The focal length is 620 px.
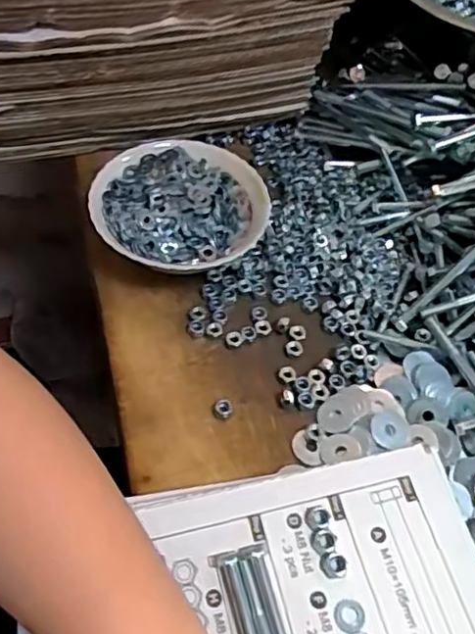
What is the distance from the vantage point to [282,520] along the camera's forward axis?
1.250 feet

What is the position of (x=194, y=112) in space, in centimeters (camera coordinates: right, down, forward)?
(-4.3, -20.3, 60.5)

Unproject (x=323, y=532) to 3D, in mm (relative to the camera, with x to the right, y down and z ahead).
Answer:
(49, 124, 374)

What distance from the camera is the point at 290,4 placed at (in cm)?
54.2

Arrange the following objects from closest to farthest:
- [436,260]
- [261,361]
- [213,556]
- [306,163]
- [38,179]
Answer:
1. [213,556]
2. [261,361]
3. [436,260]
4. [306,163]
5. [38,179]

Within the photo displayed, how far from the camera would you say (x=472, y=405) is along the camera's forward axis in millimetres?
463

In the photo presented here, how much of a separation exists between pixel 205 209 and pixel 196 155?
0.054m

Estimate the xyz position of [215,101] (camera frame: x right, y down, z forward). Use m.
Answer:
(-0.021, -0.212, 0.602)

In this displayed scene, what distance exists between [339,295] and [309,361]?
7.0cm

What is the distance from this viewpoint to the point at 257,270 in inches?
20.93

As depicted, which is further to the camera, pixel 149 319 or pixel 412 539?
pixel 149 319

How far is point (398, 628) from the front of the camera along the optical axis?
356mm

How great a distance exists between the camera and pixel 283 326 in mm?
506

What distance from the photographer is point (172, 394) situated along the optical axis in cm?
46.3

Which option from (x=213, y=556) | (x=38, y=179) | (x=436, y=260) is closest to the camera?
(x=213, y=556)

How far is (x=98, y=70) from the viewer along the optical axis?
533 millimetres

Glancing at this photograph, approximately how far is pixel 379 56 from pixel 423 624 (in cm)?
58.2

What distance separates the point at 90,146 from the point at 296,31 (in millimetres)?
225

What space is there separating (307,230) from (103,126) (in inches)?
8.68

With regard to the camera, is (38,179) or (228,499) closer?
(228,499)

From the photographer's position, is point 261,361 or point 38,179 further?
point 38,179

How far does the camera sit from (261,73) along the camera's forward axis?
0.590 meters

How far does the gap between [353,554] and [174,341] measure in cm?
20.3
